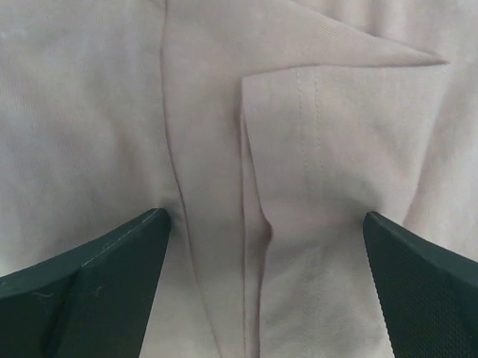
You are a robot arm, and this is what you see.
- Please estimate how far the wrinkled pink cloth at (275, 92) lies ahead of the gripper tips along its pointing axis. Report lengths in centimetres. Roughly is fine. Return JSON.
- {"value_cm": 4}
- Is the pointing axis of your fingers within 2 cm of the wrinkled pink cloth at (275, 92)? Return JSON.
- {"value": false}
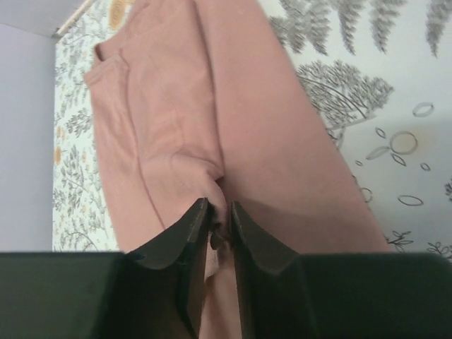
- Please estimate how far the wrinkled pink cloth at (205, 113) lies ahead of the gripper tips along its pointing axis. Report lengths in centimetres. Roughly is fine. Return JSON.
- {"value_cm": 6}
